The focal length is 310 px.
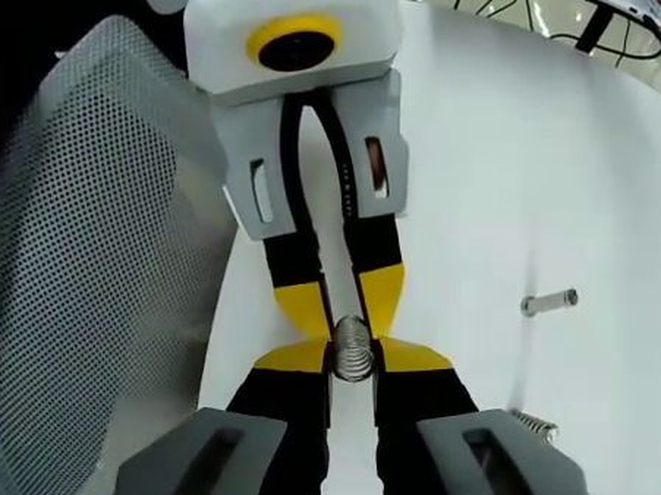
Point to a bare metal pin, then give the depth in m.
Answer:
(551, 300), 0.169 m

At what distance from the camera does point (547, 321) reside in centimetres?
20.2

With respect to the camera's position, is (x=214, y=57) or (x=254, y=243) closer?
(x=214, y=57)

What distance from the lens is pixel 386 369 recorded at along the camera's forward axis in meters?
0.089

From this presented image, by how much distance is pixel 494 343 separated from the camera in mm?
202

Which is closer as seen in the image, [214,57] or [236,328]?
[214,57]

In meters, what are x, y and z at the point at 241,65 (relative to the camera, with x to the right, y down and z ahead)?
(-0.028, -0.054, 0.079)

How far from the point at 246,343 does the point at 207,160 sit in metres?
0.152

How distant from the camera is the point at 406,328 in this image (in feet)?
0.692

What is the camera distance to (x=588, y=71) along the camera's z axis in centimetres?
27.2

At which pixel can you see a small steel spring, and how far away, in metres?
(353, 352), 0.120 metres

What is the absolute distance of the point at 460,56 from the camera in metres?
0.279

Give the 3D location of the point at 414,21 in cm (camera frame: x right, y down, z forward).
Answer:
(10.3, -27.7, 30.0)

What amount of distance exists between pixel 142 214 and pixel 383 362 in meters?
0.189

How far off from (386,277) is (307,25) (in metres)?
0.103

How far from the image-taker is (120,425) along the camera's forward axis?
0.182m

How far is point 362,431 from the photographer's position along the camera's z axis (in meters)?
0.193

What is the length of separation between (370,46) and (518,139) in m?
0.240
